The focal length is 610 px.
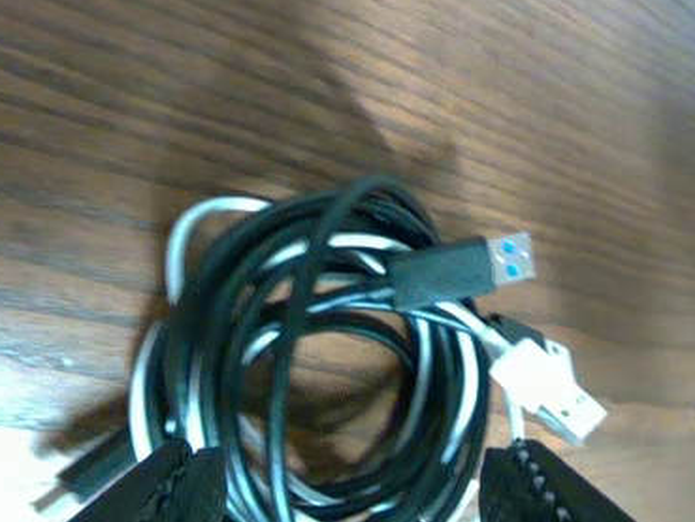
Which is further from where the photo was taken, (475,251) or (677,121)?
(677,121)

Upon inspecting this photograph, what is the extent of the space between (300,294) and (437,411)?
0.213ft

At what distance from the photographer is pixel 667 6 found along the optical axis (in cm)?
25.7

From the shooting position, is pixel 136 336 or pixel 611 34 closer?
pixel 136 336

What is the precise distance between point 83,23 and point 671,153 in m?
0.246

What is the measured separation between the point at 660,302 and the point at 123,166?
0.246 m

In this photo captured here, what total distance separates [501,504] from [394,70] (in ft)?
0.433

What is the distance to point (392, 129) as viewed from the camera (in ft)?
0.615

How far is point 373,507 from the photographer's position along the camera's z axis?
166 millimetres

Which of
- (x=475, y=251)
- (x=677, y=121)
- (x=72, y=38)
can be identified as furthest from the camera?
(x=677, y=121)

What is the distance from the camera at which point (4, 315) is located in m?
0.137

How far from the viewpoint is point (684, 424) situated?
31.3cm

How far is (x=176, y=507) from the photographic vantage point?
86 mm

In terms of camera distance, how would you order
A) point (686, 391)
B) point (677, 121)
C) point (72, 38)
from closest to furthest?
point (72, 38), point (677, 121), point (686, 391)

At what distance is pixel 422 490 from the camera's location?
167 millimetres

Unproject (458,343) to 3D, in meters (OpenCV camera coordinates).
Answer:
(0.031, 0.023, 0.170)

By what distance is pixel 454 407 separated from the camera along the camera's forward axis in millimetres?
173

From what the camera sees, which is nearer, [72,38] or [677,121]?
[72,38]

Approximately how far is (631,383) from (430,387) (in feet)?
0.482

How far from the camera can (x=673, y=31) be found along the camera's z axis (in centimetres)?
26.2

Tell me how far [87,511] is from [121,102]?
102 mm

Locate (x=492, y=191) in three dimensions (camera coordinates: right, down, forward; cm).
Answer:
(5.1, -2.4, 21.5)

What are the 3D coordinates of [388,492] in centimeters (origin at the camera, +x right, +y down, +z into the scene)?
(1.1, 6.3, 16.7)
